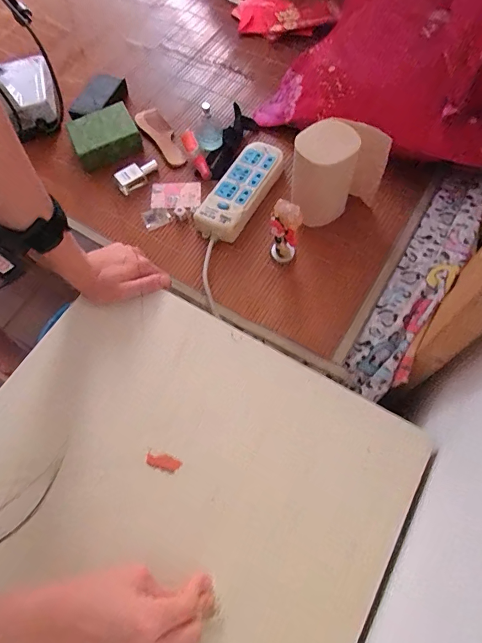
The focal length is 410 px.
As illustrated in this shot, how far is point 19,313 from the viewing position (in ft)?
3.327

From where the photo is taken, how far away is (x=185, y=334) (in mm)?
531

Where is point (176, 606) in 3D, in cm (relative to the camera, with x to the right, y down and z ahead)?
(-5.2, 22.9, 32.9)

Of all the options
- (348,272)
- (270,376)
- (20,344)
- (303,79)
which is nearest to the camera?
(270,376)

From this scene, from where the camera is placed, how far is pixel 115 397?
0.530 m

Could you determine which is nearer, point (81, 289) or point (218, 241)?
point (81, 289)

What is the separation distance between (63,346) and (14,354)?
0.596 m

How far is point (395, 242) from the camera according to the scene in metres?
0.673

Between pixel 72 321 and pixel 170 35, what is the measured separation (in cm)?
76.3

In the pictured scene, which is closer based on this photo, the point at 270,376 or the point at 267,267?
the point at 270,376

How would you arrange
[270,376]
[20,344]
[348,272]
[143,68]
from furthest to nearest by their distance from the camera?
[20,344]
[143,68]
[348,272]
[270,376]

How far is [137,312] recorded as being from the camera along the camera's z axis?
21.13 inches

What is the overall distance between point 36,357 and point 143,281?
16.6cm

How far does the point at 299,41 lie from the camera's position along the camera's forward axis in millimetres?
842

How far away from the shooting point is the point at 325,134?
0.601 m

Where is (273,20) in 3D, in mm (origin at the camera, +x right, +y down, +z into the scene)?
(72, -663, 898)

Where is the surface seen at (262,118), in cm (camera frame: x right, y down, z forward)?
(4.3, -39.6, 79.8)

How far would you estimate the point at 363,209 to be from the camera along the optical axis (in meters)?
0.693

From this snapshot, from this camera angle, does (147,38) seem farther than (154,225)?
Yes

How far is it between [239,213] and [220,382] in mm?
296

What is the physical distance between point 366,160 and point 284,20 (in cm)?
48.1

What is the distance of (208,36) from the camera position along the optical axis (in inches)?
37.39

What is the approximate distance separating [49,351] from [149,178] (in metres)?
0.390
